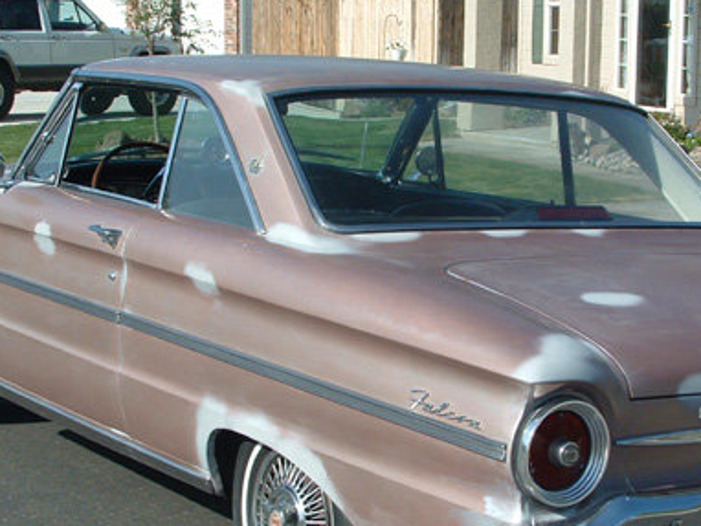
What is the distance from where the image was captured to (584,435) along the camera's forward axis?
354 cm

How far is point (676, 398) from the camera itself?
11.8 feet

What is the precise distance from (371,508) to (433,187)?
5.52 ft

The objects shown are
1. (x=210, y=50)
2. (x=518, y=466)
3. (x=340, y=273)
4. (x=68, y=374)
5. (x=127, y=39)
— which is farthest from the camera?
(x=210, y=50)

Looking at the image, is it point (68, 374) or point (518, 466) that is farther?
point (68, 374)

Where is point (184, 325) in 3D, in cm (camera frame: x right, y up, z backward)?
(-52, -20, -464)

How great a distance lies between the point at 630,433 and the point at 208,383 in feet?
4.81

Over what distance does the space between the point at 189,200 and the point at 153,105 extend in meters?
0.69

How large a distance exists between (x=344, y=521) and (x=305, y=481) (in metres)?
0.24

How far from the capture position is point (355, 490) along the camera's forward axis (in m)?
3.91

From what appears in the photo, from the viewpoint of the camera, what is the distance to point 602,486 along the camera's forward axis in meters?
3.56

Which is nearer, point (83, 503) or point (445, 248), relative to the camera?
point (445, 248)

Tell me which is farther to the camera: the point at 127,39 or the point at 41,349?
the point at 127,39

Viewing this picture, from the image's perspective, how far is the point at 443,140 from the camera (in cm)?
530

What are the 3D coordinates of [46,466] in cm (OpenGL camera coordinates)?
(-125, -84, -613)

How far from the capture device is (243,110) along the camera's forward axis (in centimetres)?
479

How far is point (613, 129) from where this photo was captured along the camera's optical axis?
17.6 feet

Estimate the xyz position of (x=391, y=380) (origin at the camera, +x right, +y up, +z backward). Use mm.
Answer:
(107, -303, -3804)

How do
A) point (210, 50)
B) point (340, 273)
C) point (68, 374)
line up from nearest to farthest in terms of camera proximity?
point (340, 273)
point (68, 374)
point (210, 50)

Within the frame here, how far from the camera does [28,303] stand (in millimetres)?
5560

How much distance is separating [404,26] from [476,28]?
26.3 ft

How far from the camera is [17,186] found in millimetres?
5905

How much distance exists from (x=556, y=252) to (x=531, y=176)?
0.79m
